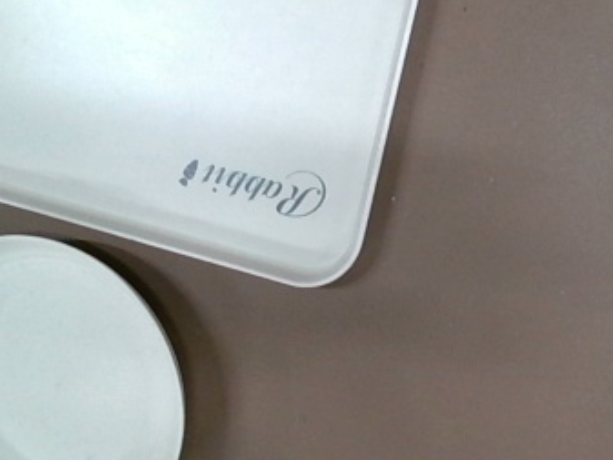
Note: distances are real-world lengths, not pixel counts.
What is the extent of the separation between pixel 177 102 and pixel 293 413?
0.632 feet

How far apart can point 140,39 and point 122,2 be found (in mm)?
23

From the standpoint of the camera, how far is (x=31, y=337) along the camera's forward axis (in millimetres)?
468

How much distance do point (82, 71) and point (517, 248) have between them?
0.890 feet

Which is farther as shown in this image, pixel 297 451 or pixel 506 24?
pixel 297 451

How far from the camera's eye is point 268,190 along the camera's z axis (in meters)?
0.407

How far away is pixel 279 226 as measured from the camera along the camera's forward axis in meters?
0.406

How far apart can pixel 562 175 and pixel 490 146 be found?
0.134ft

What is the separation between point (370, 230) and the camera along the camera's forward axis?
39.1 cm

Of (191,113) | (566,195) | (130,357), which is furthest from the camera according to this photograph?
(130,357)

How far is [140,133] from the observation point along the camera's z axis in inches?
16.91

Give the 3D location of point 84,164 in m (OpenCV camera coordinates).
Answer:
(-0.130, -0.038, 0.444)

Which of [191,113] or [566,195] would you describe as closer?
[566,195]

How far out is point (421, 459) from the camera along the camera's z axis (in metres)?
0.394

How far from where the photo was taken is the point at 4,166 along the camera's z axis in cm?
46.2

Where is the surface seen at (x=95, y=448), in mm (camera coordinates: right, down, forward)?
(-132, 139, 461)

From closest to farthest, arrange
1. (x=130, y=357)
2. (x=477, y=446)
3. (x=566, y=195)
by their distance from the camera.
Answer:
(x=566, y=195) → (x=477, y=446) → (x=130, y=357)

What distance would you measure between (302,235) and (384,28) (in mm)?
121

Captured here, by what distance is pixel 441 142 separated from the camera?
373 mm

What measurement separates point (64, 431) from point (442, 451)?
0.800 ft

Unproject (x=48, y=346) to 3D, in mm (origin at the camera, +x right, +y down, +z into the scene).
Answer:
(-160, 74, 465)

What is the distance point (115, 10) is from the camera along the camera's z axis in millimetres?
427
